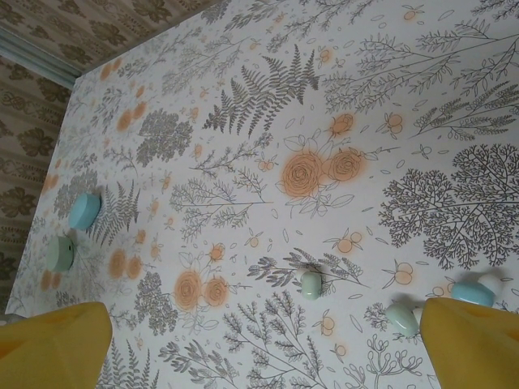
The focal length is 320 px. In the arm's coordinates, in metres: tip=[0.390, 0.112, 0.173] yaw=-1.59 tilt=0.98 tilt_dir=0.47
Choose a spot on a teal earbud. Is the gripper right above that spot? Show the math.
Teal earbud: pixel (473, 293)
Going straight down, the gripper lands at: (397, 315)
Gap right in the image ≈ 0.046 m
Gap up in the image ≈ 0.011 m
Image right, in the arm's axes = (cos(yaw), sin(yaw)) = (cos(-1.59), sin(-1.59)) = (-0.019, -1.000)
Image up, in the arm's axes = (-sin(yaw), cos(yaw)) = (1.000, -0.019)
Move = gap right × image right + gap up × image up = 0.046 × (-0.019, -1.000) + 0.011 × (1.000, -0.019) = (0.010, -0.046) m
Goal = tip + move = (0.390, 0.112) + (0.010, -0.046) = (0.400, 0.066) m
Distance to move = √(0.010² + (-0.046)²) = 0.047 m
Lined up (within 0.02 m)? 0.047 ≥ 0.02, so no
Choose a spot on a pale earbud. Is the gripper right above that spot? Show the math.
Pale earbud: pixel (401, 316)
Going straight down, the gripper lands at: (397, 315)
Gap right in the image ≈ 0.003 m
Gap up in the image ≈ 0.000 m
Image right, in the arm's axes = (cos(yaw), sin(yaw)) = (cos(-1.59), sin(-1.59)) = (-0.019, -1.000)
Image up, in the arm's axes = (-sin(yaw), cos(yaw)) = (1.000, -0.019)
Move = gap right × image right + gap up × image up = 0.003 × (-0.019, -1.000) + 0.000 × (1.000, -0.019) = (0.000, -0.003) m
Goal = tip + move = (0.390, 0.112) + (0.000, -0.003) = (0.390, 0.109) m
Distance to move = √(0.000² + (-0.003)²) = 0.003 m
Lined up (within 0.02 m)? 0.003 < 0.02, so yes
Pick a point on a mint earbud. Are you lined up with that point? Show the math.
Mint earbud: pixel (310, 284)
Going straight down, the gripper lands at: (397, 315)
Gap right in the image ≈ -0.060 m
Gap up in the image ≈ 0.025 m
Image right, in the arm's axes = (cos(yaw), sin(yaw)) = (cos(-1.59), sin(-1.59)) = (-0.019, -1.000)
Image up, in the arm's axes = (-sin(yaw), cos(yaw)) = (1.000, -0.019)
Move = gap right × image right + gap up × image up = -0.060 × (-0.019, -1.000) + 0.025 × (1.000, -0.019) = (0.026, 0.060) m
Goal = tip + move = (0.390, 0.112) + (0.026, 0.060) = (0.416, 0.172) m
Distance to move = √(0.026² + 0.060²) = 0.065 m
Lined up (within 0.02 m)? 0.065 ≥ 0.02, so no
